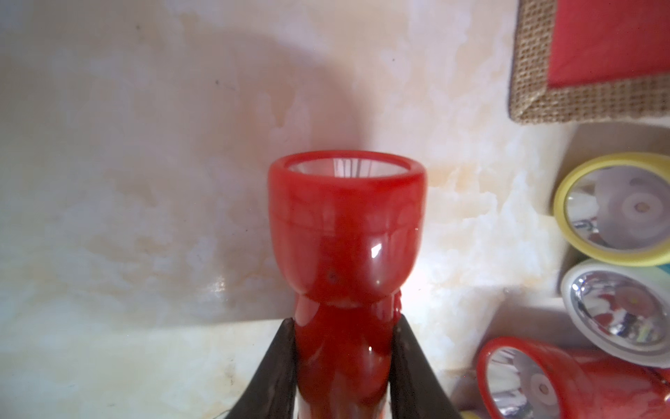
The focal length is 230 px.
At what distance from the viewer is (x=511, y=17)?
0.092 metres

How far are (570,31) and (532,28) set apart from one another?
0.012 meters

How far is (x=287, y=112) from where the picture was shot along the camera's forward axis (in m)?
0.082

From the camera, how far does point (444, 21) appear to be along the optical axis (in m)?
0.087

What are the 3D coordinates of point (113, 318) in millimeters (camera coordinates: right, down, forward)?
(-83, 41, 86)

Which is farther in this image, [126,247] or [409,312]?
[409,312]

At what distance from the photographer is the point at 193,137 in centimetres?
7.7

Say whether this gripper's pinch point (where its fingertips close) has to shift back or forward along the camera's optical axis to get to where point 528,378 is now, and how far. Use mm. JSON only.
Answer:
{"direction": "forward", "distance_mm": 20}

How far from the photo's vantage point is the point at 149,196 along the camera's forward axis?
0.257 ft

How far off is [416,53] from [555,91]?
0.194 feet

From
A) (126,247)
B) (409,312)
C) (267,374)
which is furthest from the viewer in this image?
(409,312)

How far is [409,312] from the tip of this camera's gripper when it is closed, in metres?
0.044

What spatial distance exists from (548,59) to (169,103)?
0.460 feet

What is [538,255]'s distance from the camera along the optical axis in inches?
5.18

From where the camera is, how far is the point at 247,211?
0.287ft

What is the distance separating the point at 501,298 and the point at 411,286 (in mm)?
61

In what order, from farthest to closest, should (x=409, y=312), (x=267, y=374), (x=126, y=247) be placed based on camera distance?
(x=409, y=312), (x=126, y=247), (x=267, y=374)

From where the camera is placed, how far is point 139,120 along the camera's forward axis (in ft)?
0.237

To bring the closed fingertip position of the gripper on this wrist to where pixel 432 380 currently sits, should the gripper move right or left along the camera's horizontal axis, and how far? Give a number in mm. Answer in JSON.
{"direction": "right", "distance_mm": 23}

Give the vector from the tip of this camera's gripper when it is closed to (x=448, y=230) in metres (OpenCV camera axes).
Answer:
(0.053, -0.037, 0.017)

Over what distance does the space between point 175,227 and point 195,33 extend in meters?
0.059

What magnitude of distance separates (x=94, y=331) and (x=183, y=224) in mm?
51

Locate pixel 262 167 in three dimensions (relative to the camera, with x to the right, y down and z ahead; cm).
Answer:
(-2.7, -1.1, 8.5)

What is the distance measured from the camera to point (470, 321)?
0.132 m

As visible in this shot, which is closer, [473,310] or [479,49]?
[479,49]

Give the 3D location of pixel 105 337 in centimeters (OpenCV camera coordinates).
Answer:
(-8.7, 4.8, 8.7)
